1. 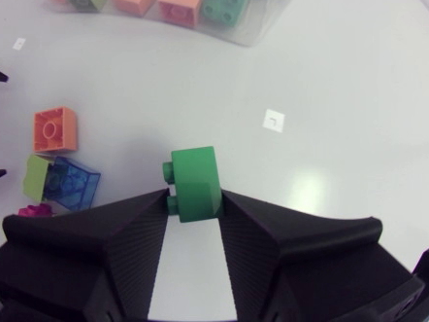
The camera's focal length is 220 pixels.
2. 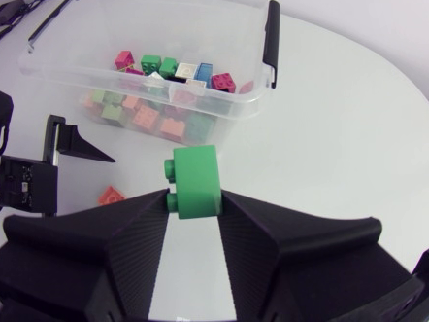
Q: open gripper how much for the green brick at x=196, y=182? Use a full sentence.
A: A grasp on the green brick at x=196, y=182 requires a jaw opening of about 0.021 m.
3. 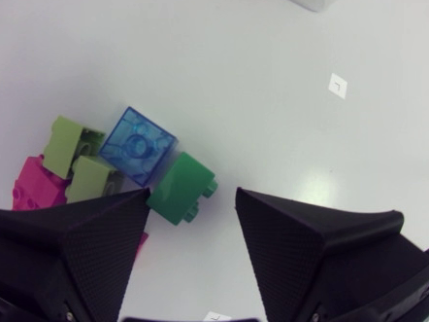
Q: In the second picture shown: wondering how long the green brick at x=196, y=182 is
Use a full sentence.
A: Judging from the image, the green brick at x=196, y=182 is about 0.033 m long.
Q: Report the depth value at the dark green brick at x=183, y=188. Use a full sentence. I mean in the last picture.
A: The camera is separated from the dark green brick at x=183, y=188 by 0.108 m.
